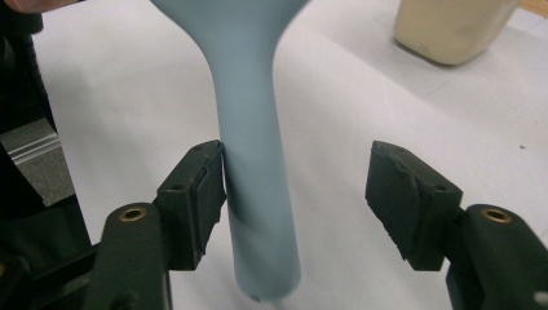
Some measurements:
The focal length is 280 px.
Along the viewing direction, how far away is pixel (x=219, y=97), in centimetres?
9.8cm

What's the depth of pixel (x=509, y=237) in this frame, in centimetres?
5.9cm

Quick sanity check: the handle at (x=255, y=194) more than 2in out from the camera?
Yep

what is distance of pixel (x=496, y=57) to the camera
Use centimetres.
27.6cm

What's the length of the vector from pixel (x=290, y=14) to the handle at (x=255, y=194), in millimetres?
63mm

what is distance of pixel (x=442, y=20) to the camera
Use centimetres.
23.8cm

